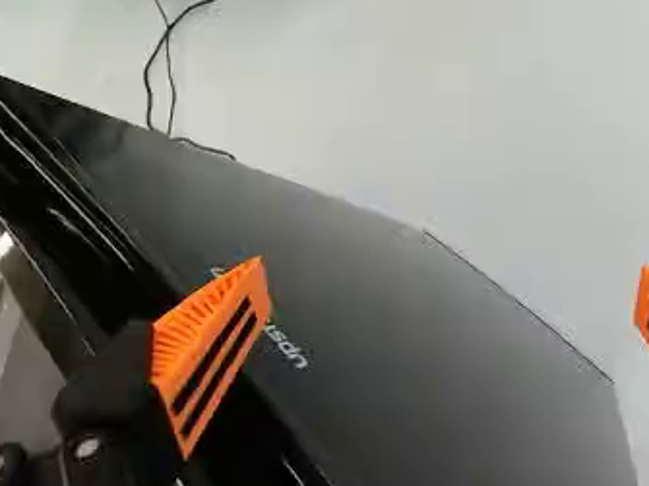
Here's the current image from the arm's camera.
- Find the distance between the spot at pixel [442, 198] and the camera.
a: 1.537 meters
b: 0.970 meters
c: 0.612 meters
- b
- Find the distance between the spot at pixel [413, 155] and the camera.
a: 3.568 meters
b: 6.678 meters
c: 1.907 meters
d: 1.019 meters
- d
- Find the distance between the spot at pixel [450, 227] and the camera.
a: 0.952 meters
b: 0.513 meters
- a
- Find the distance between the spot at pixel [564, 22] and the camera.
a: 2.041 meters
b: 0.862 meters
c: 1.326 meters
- b
